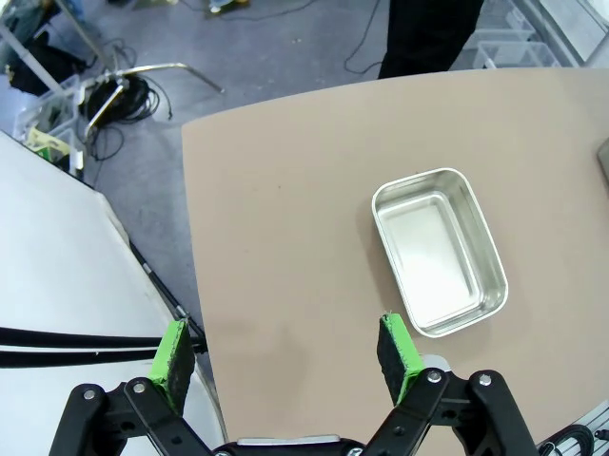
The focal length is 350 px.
Operator: What's the distance to point column 158, row 217 from the camera position in feet? Digits only.
Robot: 4.8
Operator: Tell me if point column 183, row 182 is beyond 10 feet from the camera.
Robot: no
Operator: For this image, determine the depth of point column 492, row 146. I need it in feet. Digits only.
Robot: 1.5
